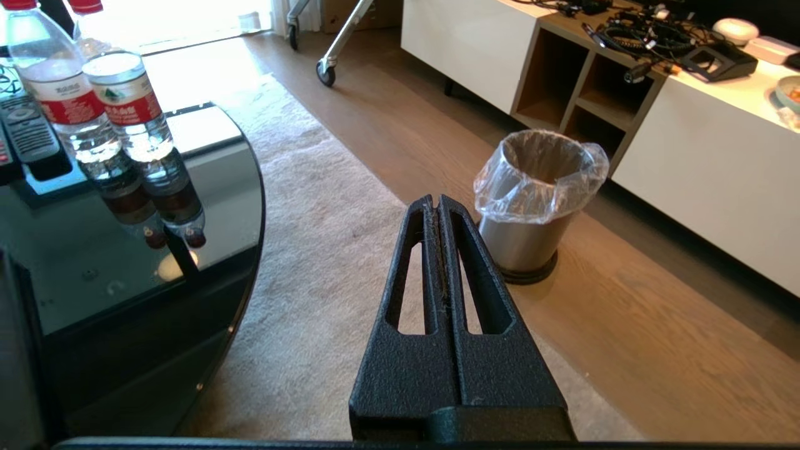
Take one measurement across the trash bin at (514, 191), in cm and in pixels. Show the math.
Actual size ≈ 21.4 cm
Edge pixels: (481, 172), (568, 222)
Size in pixels = √((568 − 481)² + (222 − 172)²) = 100 px
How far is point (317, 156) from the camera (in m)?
1.29
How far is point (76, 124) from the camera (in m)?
0.50
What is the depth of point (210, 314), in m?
0.40
